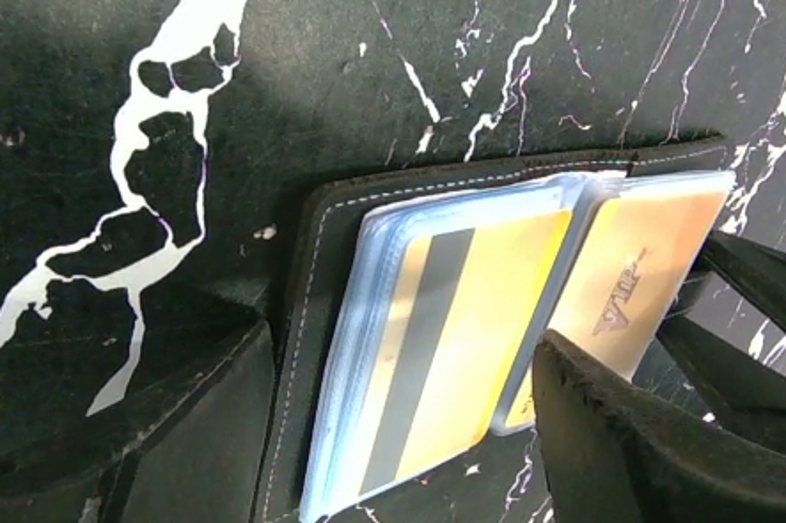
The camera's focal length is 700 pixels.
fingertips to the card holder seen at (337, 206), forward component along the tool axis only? 1.2 cm
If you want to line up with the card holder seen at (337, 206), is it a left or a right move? left
